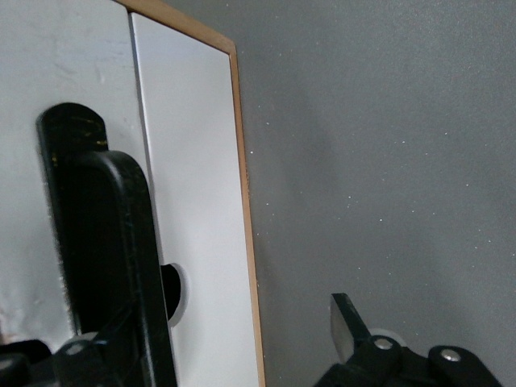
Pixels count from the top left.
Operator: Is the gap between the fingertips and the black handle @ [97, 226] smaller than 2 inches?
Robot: No.
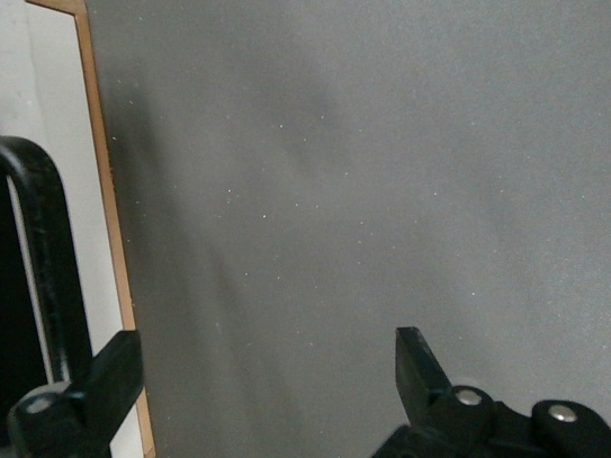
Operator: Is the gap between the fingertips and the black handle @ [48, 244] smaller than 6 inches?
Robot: Yes.
